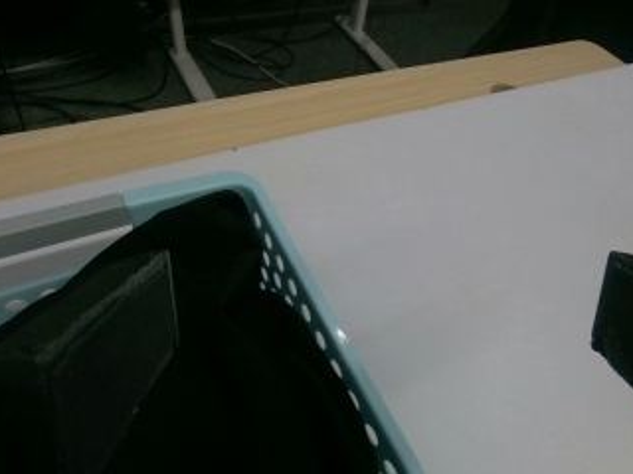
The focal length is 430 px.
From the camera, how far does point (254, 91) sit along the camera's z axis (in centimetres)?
152.5

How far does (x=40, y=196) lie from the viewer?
331mm

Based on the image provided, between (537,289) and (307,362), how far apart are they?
0.21 m

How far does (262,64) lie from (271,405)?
163.3cm

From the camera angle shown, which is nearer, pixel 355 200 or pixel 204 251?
pixel 204 251

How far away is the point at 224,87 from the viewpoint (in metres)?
1.51

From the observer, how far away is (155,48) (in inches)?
63.63

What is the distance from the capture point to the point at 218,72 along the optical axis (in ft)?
5.15

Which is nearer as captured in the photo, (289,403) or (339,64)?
(289,403)

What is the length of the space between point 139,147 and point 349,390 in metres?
0.30

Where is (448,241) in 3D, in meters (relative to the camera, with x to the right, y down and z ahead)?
(0.105, 0.004, 0.336)

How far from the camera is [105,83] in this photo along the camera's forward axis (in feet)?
4.81

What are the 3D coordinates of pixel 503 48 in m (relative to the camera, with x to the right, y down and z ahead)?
(0.682, -0.689, 1.513)

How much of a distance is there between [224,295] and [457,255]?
0.661 ft

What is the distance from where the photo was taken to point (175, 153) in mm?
388

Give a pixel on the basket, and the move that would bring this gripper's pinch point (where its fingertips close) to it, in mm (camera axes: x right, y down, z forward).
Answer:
(317, 318), offset (-17, 29, 80)

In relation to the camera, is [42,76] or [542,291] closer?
[542,291]

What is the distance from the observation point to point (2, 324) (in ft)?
0.76

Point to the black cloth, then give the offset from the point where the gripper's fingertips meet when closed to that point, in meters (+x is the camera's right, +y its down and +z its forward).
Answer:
(254, 395), offset (-0.043, 0.058, 0.065)
